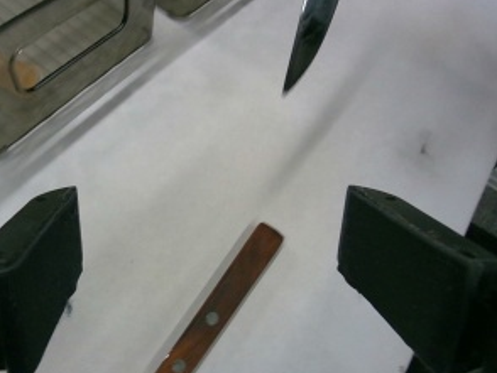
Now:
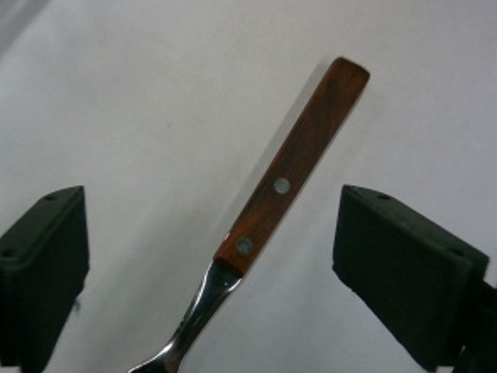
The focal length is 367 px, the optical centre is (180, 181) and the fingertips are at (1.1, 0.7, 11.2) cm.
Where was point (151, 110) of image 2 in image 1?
[119, 248]
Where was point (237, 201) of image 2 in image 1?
[178, 327]
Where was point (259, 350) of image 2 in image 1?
out of view
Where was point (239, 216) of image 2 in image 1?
[178, 340]
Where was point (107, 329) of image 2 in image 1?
out of view
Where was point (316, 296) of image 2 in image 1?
out of view
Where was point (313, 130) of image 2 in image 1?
[239, 276]
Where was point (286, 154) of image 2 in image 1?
[218, 292]
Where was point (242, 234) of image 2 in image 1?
[178, 356]
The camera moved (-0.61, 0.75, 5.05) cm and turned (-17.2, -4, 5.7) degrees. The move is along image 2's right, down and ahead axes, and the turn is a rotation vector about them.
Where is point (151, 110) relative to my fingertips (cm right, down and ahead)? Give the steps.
Same point in image 1: (119, 248)
Lens distortion: small
With the camera's turn undone = (119, 248) rotated by (17.2, 4, -5.7) degrees = (147, 141)
Disparity in y = 141 - 110 = 31 px
Pixels from centre = 141 - 181 = -40 px
Depth = (focal length × move down - pixels from centre × move ahead) / disparity = (367 × 0.75 - (-40) × 5.05) / 31 = (275.25 - (-202)) / 31 = 477.25 / 31 = 15.4 cm
Right of the camera = (x - centre x) × depth / focal length = (151 - 180) × 15.4 / 367 = -1.2 cm
Down from the camera = (y - centre y) × depth / focal length = (110 - 181) × 15.4 / 367 = -3.0 cm
Offset = (right, down, depth) - fingertips = (-1.2, -3.0, 15.4) - (1.1, 0.7, 11.2) = (-2.3, -3.7, 4.2) cm
Between the fingers? no
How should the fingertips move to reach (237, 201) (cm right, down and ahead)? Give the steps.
Same point in image 1: (178, 327)
Lens distortion: small
With the camera's turn undone = (178, 327) rotated by (17.2, 4, -5.7) degrees = (211, 209)
Disparity in x = 211 - 237 = -26 px
Pixels from centre = 211 - 180 = 31 px
Depth = (focal length × move right - pixels from centre × move ahead) / disparity = (367 × (-0.61) - 31 × 5.05) / (-26) = (-223.87 - 156.55) / (-26) = -380.42 / (-26) = 14.6 cm
Right of the camera = (x - centre x) × depth / focal length = (237 - 180) × 14.6 / 367 = 2.3 cm
Down from the camera = (y - centre y) × depth / focal length = (201 - 181) × 14.6 / 367 = 0.8 cm
Offset = (right, down, depth) - fingertips = (2.3, 0.8, 14.6) - (1.1, 0.7, 11.2) = (1.2, 0.1, 3.4) cm
Between the fingers? no
